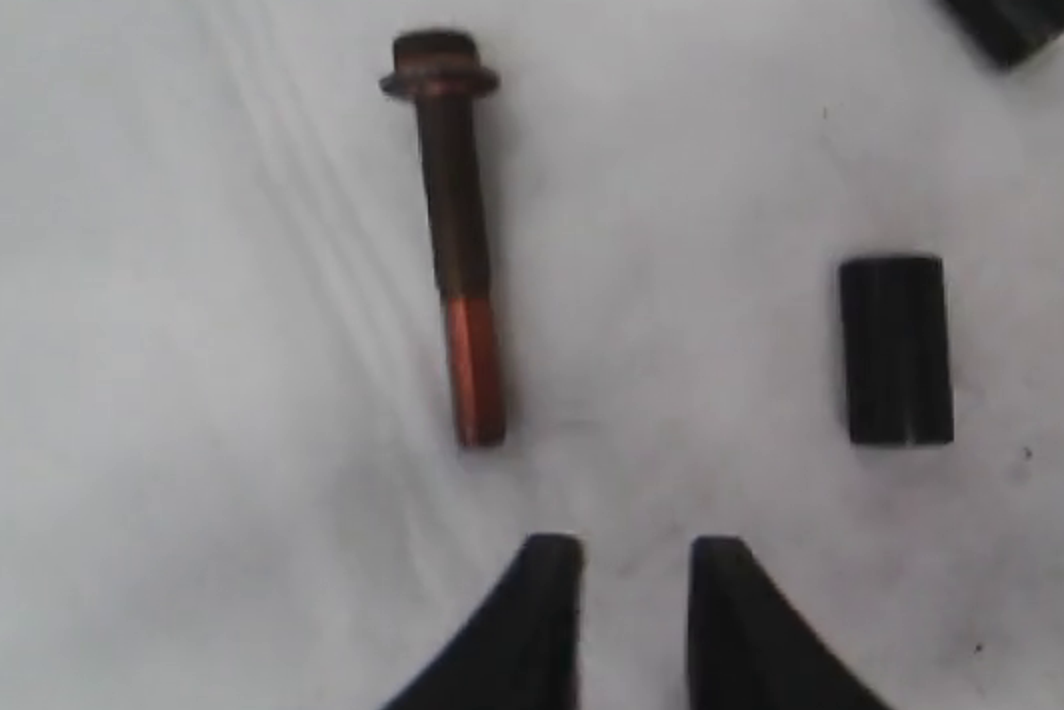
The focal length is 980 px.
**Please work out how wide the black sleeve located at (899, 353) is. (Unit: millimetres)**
17 mm

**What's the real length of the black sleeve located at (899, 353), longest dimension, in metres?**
0.032 m

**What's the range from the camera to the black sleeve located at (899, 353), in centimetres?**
16.9 cm

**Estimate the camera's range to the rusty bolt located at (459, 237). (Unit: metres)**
0.169 m

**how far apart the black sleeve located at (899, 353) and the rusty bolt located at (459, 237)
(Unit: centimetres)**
7.8 cm

